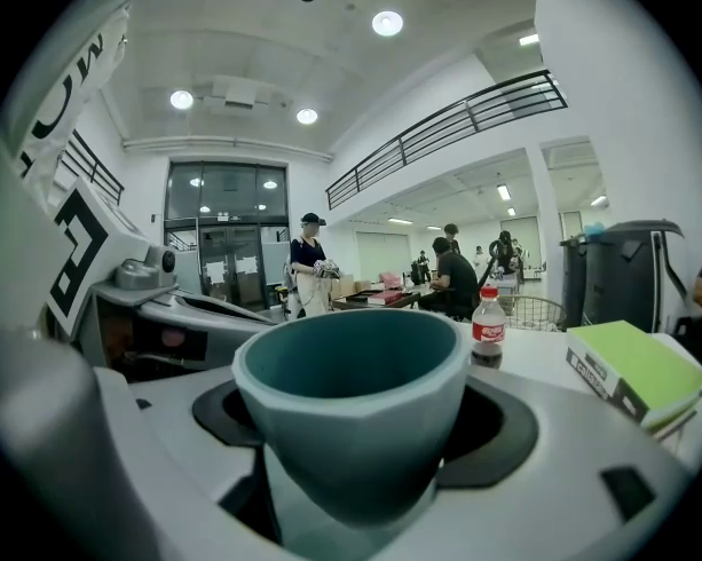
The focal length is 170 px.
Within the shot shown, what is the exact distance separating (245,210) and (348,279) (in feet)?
12.87

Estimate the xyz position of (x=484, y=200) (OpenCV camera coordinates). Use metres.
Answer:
(3.583, -2.138, 3.681)

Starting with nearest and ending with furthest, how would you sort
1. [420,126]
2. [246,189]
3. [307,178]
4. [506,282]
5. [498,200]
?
[506,282] < [420,126] < [498,200] < [246,189] < [307,178]

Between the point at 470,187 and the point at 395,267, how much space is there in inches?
187.31

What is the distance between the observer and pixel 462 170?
2.21 meters

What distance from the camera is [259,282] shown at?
15.648 feet

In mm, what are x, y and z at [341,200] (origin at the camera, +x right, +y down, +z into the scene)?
(-285, -2426, 4985)

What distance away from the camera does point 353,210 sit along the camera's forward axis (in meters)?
4.53

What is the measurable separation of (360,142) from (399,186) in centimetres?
225.4

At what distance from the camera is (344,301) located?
1534mm

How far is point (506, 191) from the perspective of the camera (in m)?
2.66

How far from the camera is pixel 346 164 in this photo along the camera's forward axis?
4.66 m

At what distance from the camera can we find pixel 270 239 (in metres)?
4.94

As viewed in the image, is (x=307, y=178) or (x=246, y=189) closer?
(x=246, y=189)

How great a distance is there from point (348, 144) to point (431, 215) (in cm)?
349.1

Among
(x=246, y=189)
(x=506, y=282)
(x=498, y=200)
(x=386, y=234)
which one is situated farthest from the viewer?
(x=386, y=234)

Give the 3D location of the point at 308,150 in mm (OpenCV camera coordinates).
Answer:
(-1390, -4200, 4742)

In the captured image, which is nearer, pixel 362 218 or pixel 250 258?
pixel 250 258

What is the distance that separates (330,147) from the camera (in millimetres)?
4841

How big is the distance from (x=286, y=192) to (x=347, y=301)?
5044mm

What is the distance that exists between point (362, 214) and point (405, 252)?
11.582ft

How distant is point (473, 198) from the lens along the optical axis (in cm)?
358.2
